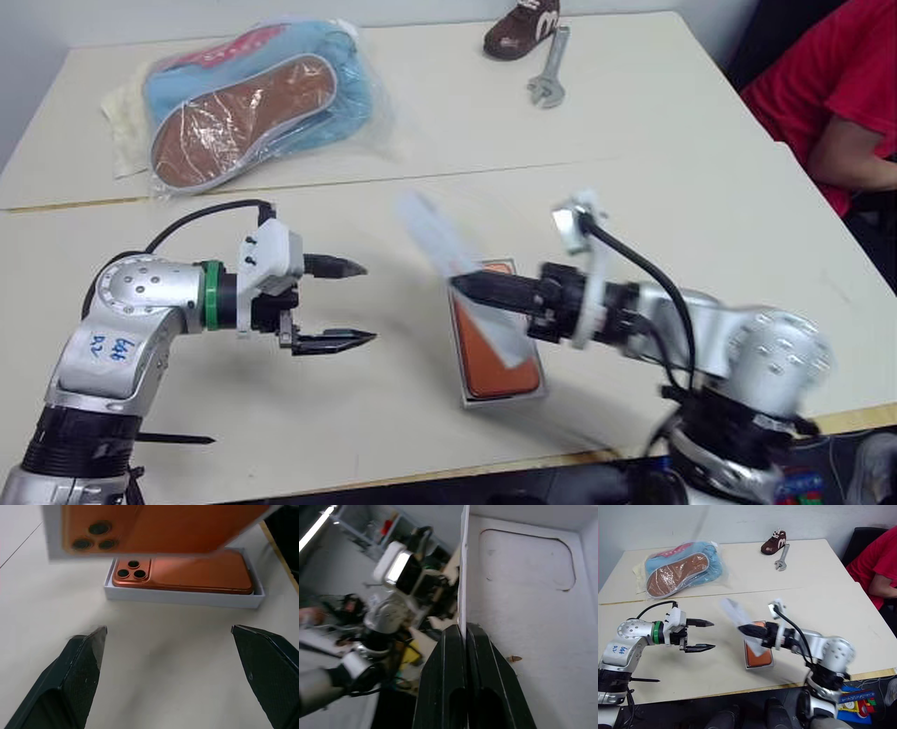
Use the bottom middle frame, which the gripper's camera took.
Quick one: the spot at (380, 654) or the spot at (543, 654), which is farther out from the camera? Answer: spot at (380, 654)
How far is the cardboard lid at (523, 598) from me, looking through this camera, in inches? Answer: 5.4
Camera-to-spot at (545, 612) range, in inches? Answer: 5.3
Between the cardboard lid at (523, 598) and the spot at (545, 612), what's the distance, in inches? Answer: 0.7
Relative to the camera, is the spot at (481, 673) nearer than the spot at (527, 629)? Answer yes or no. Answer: Yes
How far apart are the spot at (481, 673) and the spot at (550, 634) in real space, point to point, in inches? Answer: 3.6
